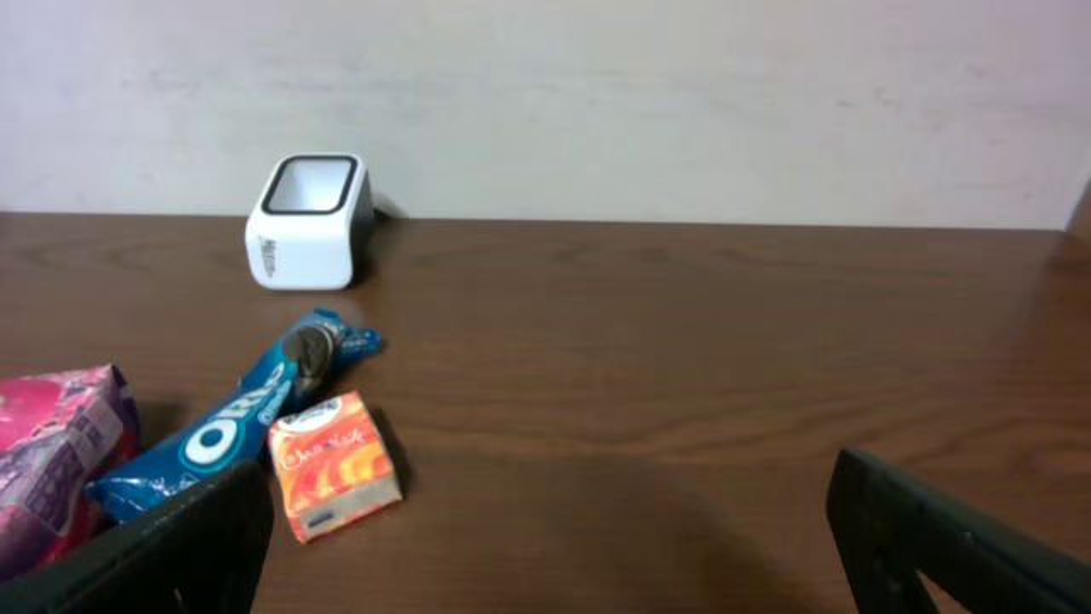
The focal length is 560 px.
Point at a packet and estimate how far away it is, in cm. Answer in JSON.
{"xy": [319, 347], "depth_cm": 35.5}
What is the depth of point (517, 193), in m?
0.596
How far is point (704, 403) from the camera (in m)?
0.357
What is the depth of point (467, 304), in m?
0.462
